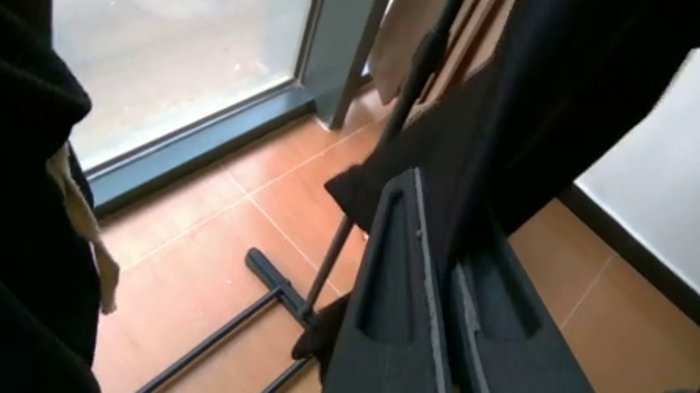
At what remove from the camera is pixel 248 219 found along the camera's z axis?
1318 mm

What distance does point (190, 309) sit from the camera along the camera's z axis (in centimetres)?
114.5

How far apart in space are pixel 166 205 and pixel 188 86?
0.304 meters

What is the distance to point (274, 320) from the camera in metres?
1.181

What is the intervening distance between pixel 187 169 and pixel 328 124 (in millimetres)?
456

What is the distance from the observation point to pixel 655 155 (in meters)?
1.354

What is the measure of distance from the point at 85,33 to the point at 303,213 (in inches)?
24.91

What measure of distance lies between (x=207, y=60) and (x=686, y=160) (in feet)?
4.237

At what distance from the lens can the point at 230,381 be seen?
107.7 cm

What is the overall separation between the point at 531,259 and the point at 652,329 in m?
0.428

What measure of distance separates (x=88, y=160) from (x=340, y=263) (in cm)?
65.2

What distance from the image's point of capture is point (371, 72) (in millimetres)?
1609

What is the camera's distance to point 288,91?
1.552m

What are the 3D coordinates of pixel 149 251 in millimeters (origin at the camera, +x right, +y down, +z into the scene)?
(-460, 127, 1200)

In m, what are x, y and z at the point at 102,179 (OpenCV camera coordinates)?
(-0.574, -0.040, 1.223)

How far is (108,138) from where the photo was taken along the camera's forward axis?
1249 mm

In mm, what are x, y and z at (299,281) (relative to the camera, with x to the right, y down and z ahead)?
(-121, 208, 1255)

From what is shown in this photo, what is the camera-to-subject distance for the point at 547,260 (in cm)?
149.9
